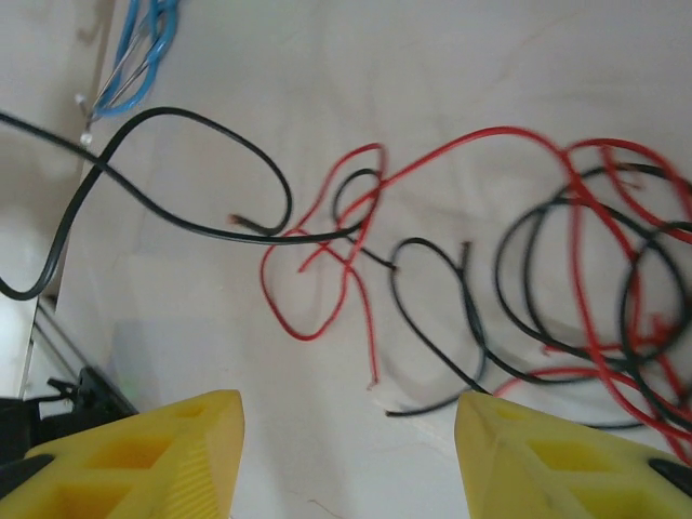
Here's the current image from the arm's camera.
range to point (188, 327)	387 millimeters
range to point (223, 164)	371 millimeters
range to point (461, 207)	230 millimeters
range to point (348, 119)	285 millimeters
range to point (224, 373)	348 millimeters
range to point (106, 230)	513 millimeters
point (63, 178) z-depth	626 millimeters
